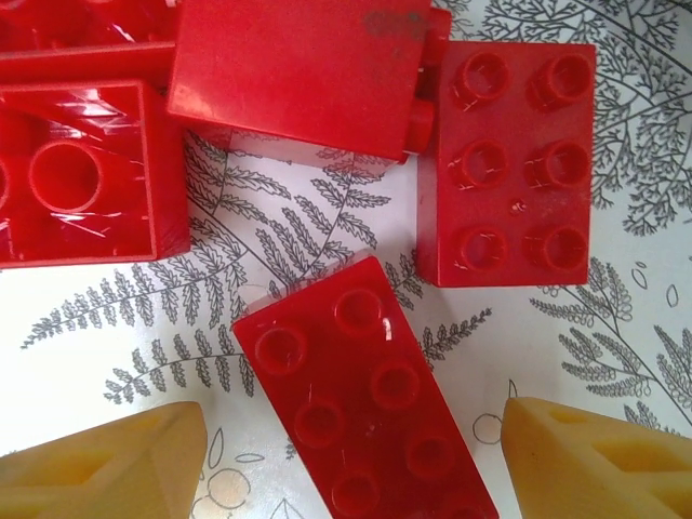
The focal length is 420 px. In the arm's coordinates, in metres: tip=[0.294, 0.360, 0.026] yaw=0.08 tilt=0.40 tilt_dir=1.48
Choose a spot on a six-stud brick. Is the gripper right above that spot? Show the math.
Six-stud brick: pixel (507, 163)
Going straight down, the gripper lands at: (354, 420)
Error right in the picture ≈ 0.028 m
Error up in the picture ≈ 0.053 m
Picture right, in the arm's axes = (cos(yaw), sin(yaw)) = (cos(0.08), sin(0.08)) = (0.997, 0.080)
Picture up, in the arm's axes = (-sin(yaw), cos(yaw)) = (-0.080, 0.997)
Move = error right · picture right + error up · picture up = 0.028 · (0.997, 0.080) + 0.053 · (-0.080, 0.997) = (0.024, 0.055) m
New position = tip + move = (0.294, 0.360) + (0.024, 0.055) = (0.318, 0.415) m
Length of the move = √(0.024² + 0.055²) = 0.060 m
Lined up (within 0.02 m)? 0.060 ≥ 0.02, so no
